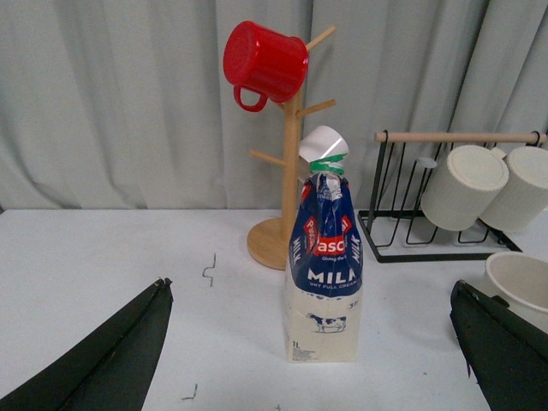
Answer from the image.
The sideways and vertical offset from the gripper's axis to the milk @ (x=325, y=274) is 4 cm to the right and 12 cm down.
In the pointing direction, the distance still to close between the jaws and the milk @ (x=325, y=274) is 15 cm.
